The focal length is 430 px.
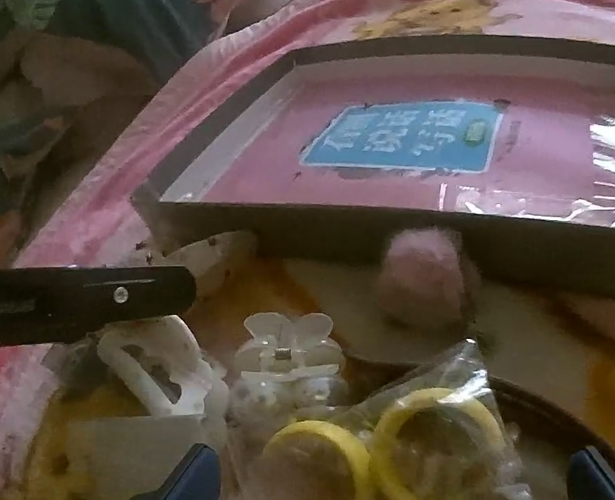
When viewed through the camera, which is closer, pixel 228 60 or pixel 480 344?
pixel 480 344

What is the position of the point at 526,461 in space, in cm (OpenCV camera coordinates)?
(6.8, 6.6, 11.1)

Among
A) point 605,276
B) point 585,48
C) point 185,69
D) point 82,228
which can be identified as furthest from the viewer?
point 185,69

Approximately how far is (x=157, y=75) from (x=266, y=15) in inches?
13.09

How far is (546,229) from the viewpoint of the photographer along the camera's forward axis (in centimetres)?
14.0

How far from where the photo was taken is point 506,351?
14.8 centimetres

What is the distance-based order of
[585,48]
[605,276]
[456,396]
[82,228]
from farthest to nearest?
1. [82,228]
2. [585,48]
3. [605,276]
4. [456,396]

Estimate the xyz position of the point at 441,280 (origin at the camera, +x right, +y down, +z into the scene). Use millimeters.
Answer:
(46, 10, 145)

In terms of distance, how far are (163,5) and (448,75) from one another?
0.379 meters

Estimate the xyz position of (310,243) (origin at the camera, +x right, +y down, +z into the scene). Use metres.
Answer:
(0.001, -0.003, 0.210)

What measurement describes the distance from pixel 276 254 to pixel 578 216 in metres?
0.155

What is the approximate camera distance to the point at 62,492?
16.4cm

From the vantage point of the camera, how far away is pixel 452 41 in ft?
1.038

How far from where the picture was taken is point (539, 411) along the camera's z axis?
10.8cm

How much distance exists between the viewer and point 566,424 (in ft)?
0.331

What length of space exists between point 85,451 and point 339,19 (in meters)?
0.600

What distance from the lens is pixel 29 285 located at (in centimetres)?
10.7

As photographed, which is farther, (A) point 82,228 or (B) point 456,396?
(A) point 82,228

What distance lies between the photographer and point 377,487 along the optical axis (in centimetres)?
10.3

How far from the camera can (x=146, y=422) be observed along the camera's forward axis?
0.138 metres

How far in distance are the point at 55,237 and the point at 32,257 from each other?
0.030 meters

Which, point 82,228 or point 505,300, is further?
point 82,228

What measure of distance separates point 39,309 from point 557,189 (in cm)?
23.2
